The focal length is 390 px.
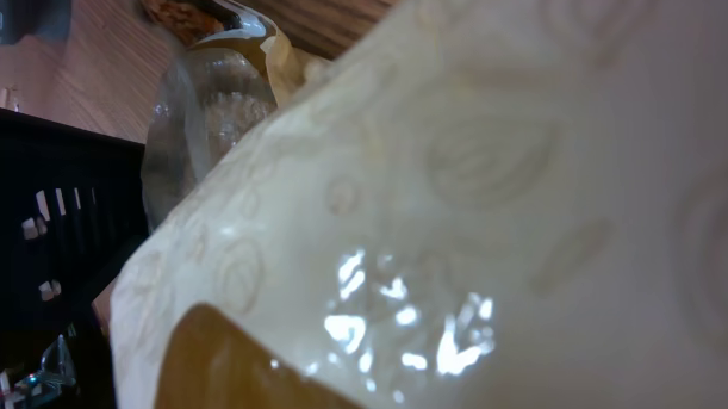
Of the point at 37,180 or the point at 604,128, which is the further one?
the point at 37,180

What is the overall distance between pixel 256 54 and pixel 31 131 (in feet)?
0.215

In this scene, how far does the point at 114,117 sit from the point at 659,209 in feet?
1.056

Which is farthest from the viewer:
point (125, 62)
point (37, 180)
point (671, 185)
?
point (125, 62)

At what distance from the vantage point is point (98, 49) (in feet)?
0.949

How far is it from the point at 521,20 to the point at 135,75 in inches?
9.60

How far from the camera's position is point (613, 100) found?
73mm

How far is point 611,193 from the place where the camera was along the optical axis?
7.4cm

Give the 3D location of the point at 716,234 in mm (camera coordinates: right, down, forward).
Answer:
(60, 5, 67)

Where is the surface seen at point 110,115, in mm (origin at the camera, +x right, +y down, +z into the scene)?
(-192, -68, 284)

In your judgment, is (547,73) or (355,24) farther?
(355,24)

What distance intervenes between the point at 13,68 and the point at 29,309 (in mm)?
701

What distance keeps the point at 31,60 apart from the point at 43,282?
543mm

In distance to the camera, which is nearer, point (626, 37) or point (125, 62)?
point (626, 37)

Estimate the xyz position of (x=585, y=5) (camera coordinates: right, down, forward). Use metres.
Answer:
(0.045, -0.041, 0.079)

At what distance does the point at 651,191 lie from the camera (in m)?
0.071

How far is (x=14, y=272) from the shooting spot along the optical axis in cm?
9.9

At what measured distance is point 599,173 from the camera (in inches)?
2.92

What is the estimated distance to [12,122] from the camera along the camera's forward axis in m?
0.102

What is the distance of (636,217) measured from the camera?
7.2cm

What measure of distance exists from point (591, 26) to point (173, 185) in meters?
0.125

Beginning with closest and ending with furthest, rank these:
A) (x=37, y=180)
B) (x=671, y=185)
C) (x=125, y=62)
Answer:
(x=671, y=185)
(x=37, y=180)
(x=125, y=62)

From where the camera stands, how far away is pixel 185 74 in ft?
0.377
